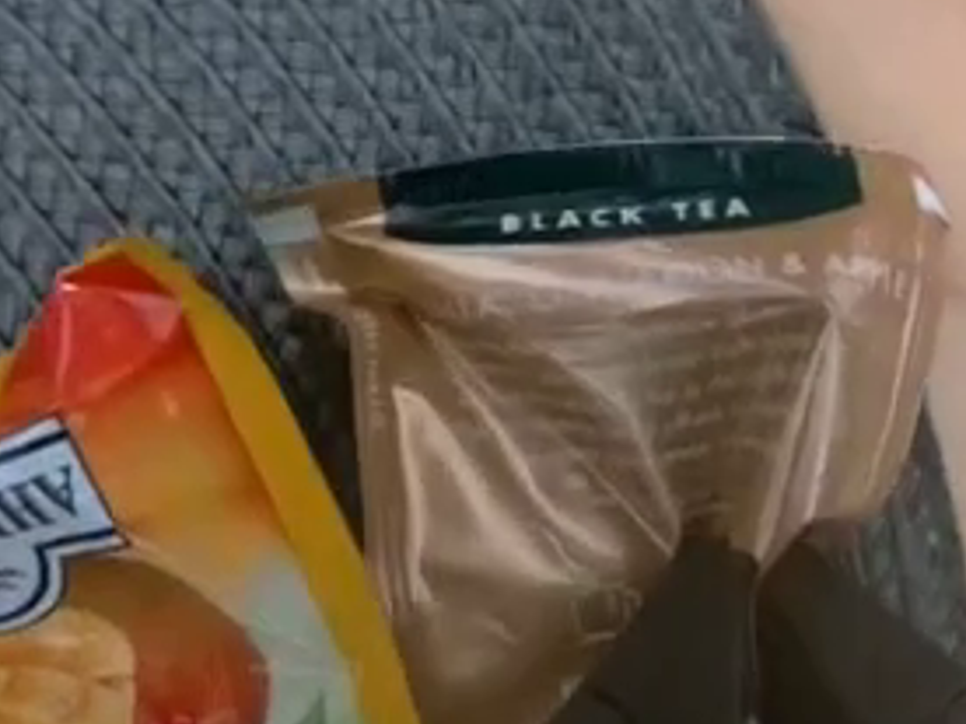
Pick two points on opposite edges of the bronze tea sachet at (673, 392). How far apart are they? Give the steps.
Physical size ≈ 5.6 cm
Edge pixels: (365, 495), (936, 305)
Size in pixels = √((936 − 365)² + (495 − 305)²) = 602 px
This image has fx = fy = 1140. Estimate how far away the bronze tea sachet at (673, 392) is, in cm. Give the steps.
Depth = focal length × physical size ÷ size in pixels = 1140 × 5.6 ÷ 602 = 10.6 cm
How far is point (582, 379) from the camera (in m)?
0.104
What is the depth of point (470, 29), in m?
0.106
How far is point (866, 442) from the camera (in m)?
0.105
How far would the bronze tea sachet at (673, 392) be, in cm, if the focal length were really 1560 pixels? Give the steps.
Depth = focal length × physical size ÷ size in pixels = 1560 × 5.6 ÷ 602 = 14.5 cm
